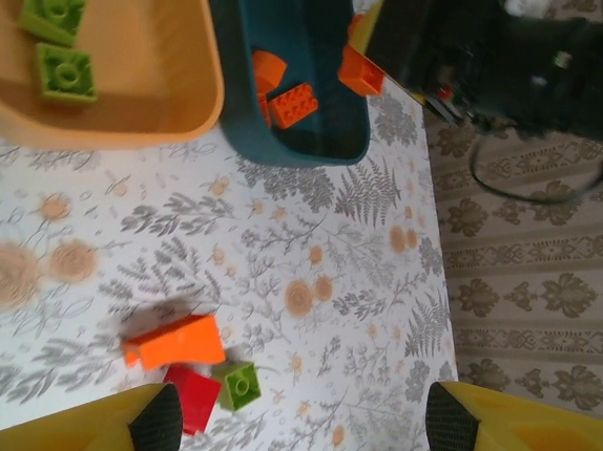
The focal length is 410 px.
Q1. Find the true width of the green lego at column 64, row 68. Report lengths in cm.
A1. 3.2 cm.

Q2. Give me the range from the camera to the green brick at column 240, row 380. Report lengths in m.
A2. 0.340 m.

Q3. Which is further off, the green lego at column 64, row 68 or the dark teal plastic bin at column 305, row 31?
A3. The dark teal plastic bin.

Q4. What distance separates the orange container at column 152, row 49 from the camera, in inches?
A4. 13.0 in.

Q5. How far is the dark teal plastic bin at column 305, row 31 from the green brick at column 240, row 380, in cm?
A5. 39.0 cm.

